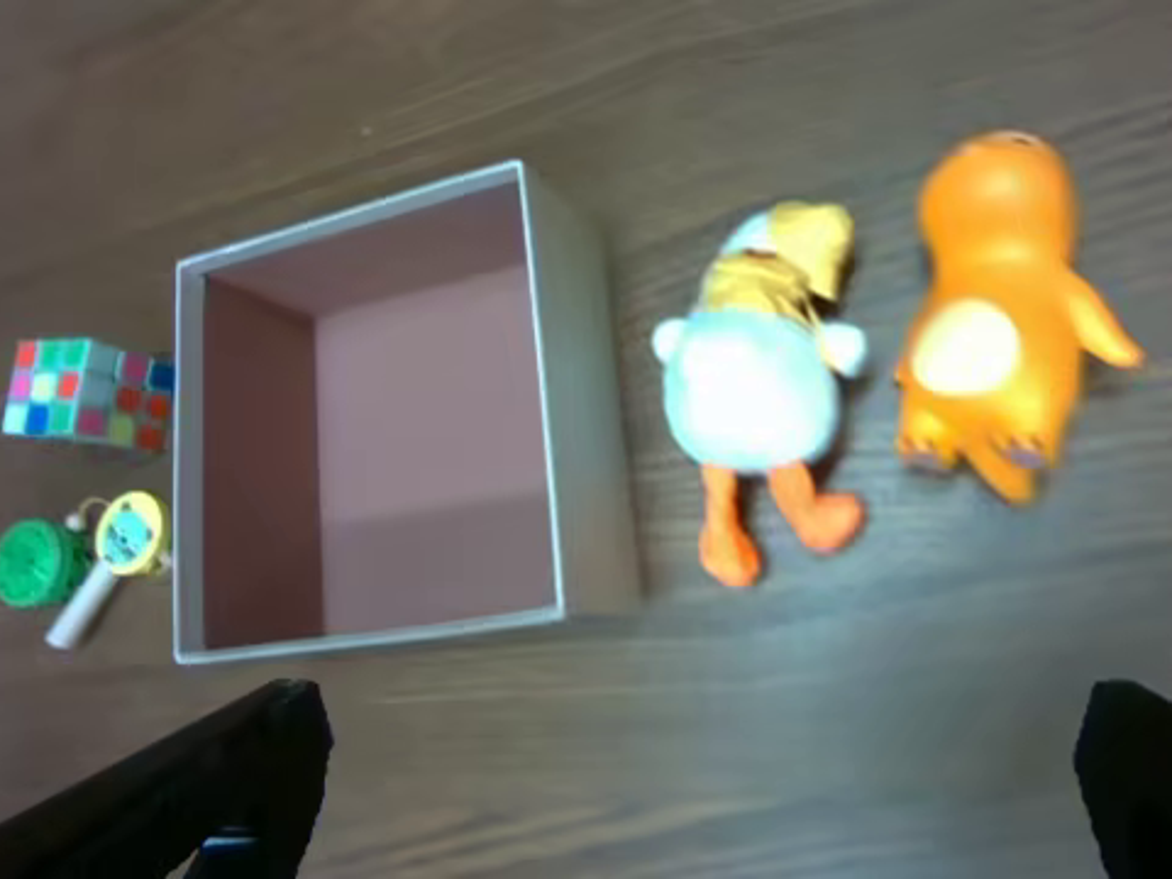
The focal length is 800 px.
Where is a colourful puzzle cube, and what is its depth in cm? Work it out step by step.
Position in the image: (89, 389)
Edge pixels: (84, 440), (95, 343)
Span in pixels = sqrt((95 - 84)**2 + (440 - 343)**2) = 98 px
Physical span ~ 5.5 cm
Distance from the camera = focal length * physical span / span in pixels = 800 * 5.5 / 98 = 44.9 cm
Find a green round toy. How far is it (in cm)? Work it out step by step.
Position in the image: (45, 553)
Edge pixels: (41, 521), (41, 604)
Span in pixels = 604 - 521 = 83 px
Physical span ~ 5.0 cm
Distance from the camera = focal length * physical span / span in pixels = 800 * 5.0 / 83 = 48.2 cm
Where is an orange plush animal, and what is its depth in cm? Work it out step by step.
Position in the image: (1009, 318)
Edge pixels: (1003, 493), (1048, 144)
Span in pixels = sqrt((1048 - 1003)**2 + (493 - 144)**2) = 352 px
Physical span ~ 13.7 cm
Distance from the camera = focal length * physical span / span in pixels = 800 * 13.7 / 352 = 31.1 cm
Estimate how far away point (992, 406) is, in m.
0.285
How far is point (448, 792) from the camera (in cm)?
39.8
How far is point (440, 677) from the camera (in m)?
0.409
